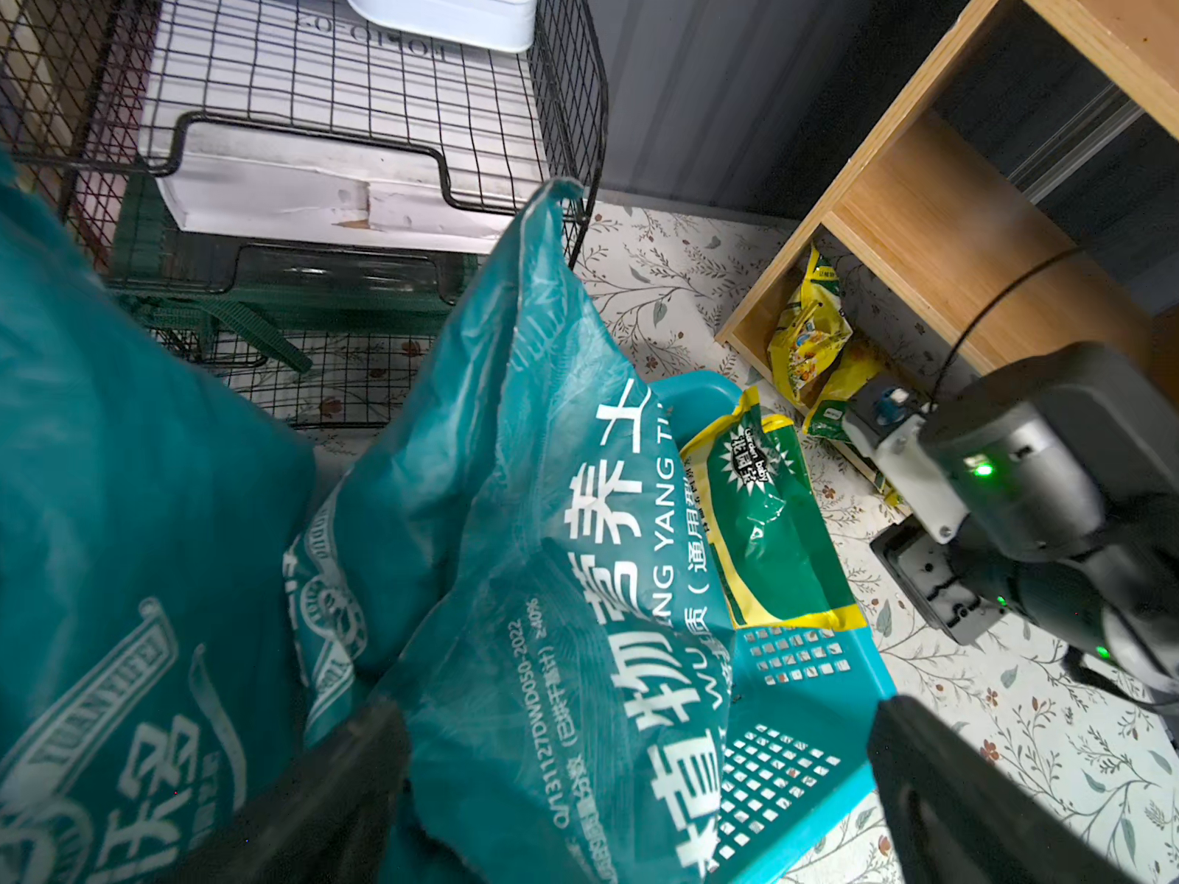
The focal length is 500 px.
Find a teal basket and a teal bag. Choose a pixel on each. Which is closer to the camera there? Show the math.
Teal basket: pixel (812, 683), depth: about 34.6 cm
Teal bag: pixel (497, 572), depth: about 15.8 cm
Depths: 15.8 < 34.6
Closer: teal bag
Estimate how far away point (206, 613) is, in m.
0.10
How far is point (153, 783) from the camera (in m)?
0.09
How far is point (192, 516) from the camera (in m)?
0.10
